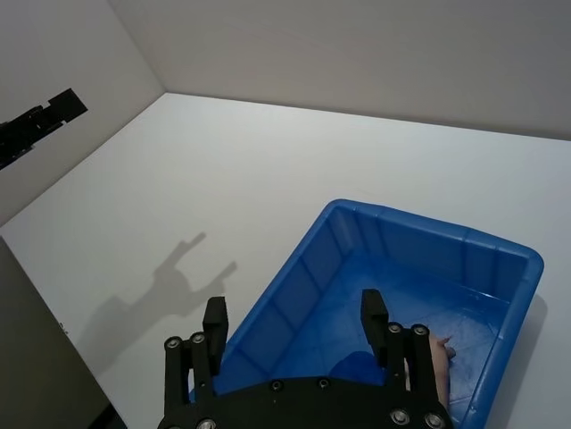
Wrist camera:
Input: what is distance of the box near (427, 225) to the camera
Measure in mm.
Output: The distance from the camera to the box near (427, 225) is 286 mm.
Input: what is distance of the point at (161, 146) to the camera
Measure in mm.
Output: From the look of it, the point at (161, 146) is 702 mm from the camera.
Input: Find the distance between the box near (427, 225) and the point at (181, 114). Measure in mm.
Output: The segment joining the box near (427, 225) and the point at (181, 114) has a length of 620 mm.
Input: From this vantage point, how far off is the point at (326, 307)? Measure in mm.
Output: Along the camera's viewing axis, the point at (326, 307) is 347 mm out.
